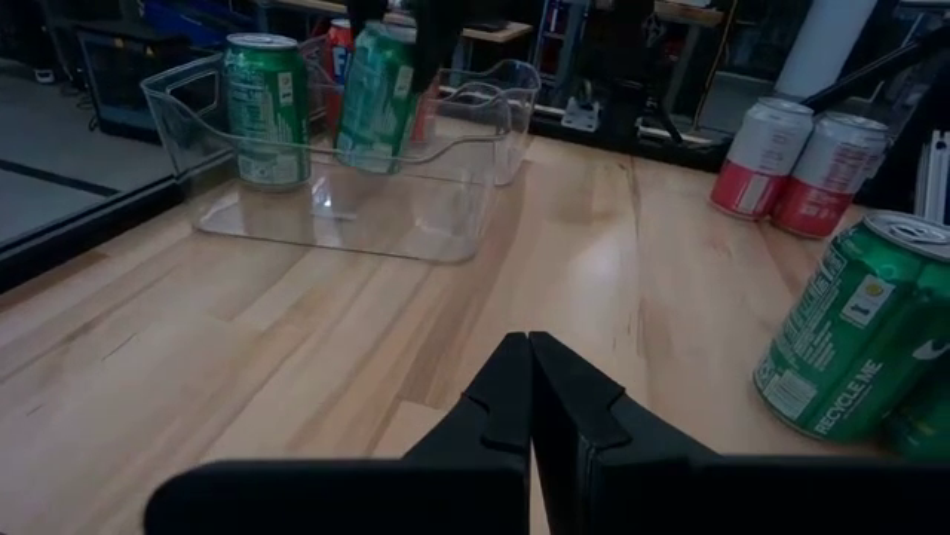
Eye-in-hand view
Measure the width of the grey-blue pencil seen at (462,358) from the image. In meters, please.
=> Not in frame
